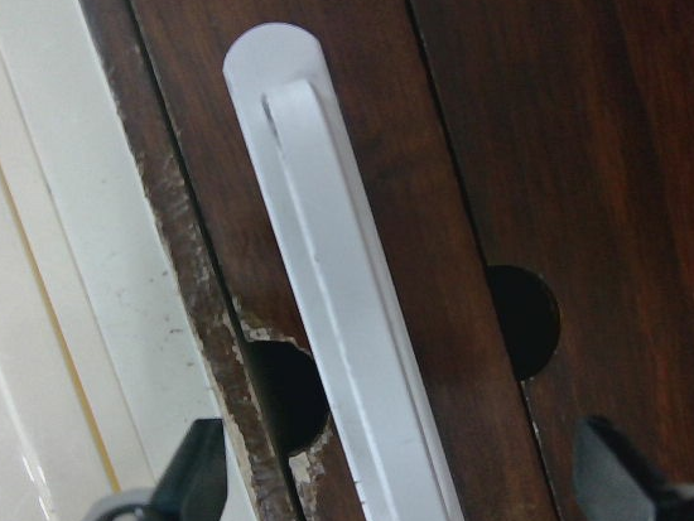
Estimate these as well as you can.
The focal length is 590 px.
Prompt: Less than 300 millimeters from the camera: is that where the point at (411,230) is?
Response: yes

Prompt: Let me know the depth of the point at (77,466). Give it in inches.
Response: approx. 7.4 inches

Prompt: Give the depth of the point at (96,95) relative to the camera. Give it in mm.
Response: approx. 180 millimeters

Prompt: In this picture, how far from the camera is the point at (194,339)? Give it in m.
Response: approx. 0.187 meters

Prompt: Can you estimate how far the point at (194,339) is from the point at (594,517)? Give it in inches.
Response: approx. 4.8 inches

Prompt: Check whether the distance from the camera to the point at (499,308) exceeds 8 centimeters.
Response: yes

